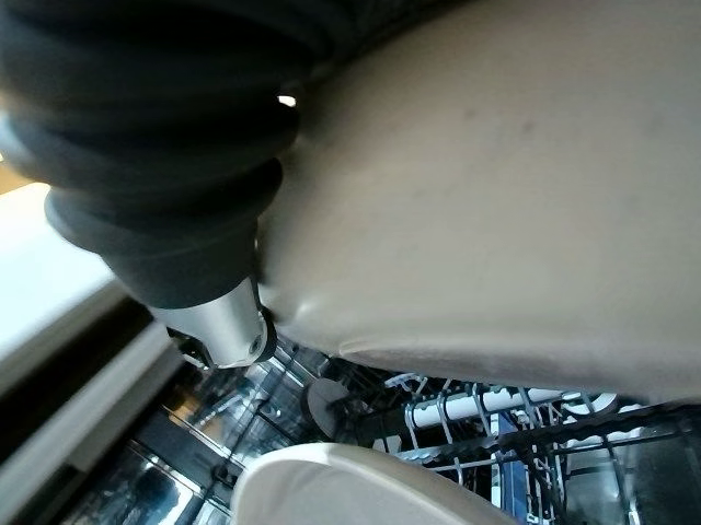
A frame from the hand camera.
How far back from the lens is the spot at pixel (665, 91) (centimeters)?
8.6
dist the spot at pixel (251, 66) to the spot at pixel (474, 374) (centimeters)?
11.3
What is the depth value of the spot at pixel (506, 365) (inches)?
4.2
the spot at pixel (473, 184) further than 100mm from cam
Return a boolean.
False
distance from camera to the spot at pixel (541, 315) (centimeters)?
9.2
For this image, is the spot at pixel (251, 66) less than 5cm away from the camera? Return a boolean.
False
